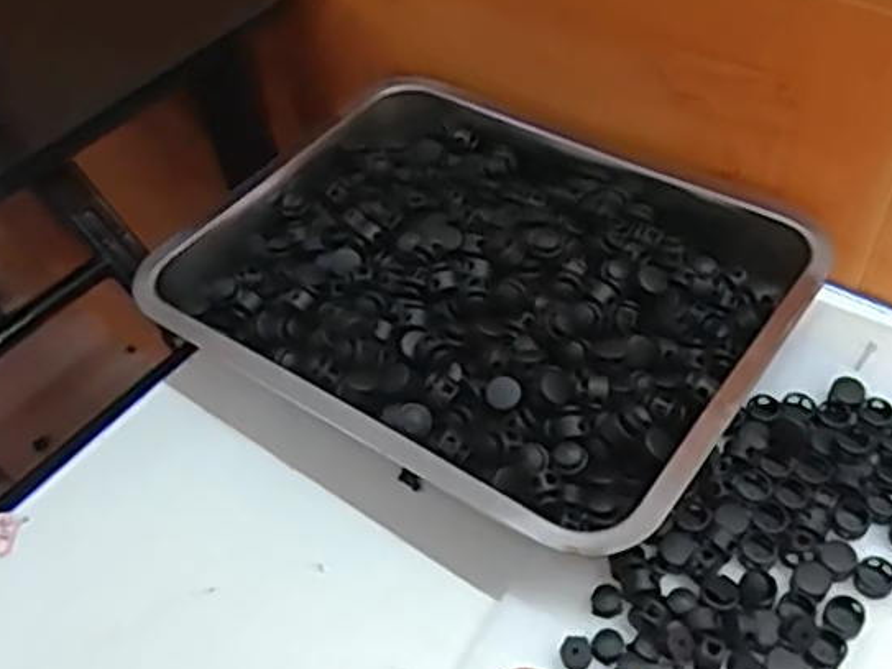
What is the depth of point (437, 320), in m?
0.49
